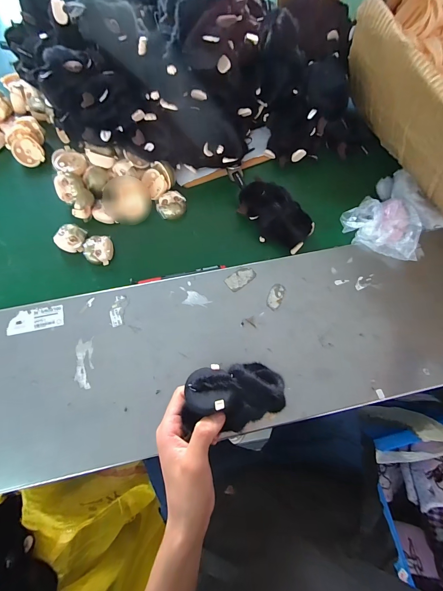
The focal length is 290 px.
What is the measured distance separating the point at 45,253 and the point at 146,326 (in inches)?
8.88

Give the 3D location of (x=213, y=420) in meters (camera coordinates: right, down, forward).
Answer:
(-0.009, 0.125, 0.289)

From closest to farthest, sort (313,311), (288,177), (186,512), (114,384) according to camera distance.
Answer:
(186,512)
(114,384)
(313,311)
(288,177)

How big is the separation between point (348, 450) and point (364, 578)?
16.0cm

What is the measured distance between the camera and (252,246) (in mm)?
499

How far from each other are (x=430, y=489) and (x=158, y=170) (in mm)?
816

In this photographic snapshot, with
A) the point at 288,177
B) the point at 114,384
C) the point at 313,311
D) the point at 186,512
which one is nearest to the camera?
the point at 186,512

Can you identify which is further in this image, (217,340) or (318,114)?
(318,114)

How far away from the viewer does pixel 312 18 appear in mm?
526

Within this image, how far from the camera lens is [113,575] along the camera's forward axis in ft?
1.977

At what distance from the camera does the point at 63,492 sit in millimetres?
516

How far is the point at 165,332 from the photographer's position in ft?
1.392

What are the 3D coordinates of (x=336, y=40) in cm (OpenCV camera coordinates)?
(20.0, -44.2, 49.3)

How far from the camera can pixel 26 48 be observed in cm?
45.1

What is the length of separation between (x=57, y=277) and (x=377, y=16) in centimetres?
59.9

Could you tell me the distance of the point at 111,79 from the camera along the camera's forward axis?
0.400 meters

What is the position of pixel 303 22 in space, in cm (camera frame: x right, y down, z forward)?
(15.4, -51.3, 53.3)

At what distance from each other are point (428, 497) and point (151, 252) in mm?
740

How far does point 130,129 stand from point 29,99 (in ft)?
0.772

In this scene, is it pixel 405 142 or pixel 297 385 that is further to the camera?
pixel 405 142

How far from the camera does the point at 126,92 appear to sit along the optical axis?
1.350ft

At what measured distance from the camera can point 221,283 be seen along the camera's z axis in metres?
0.447

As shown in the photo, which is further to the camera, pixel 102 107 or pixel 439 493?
pixel 439 493
